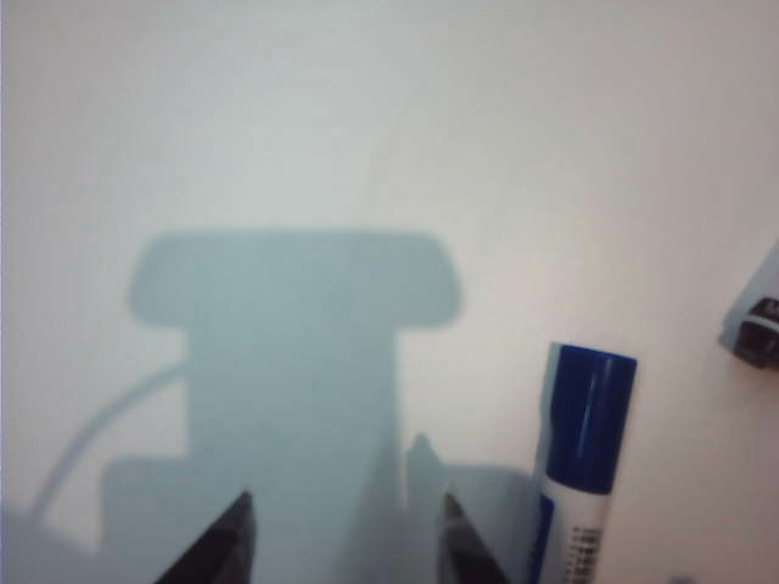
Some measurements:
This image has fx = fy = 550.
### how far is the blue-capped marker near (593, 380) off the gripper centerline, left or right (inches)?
From here, 2.0 in right.

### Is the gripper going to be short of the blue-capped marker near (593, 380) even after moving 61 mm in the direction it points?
nope

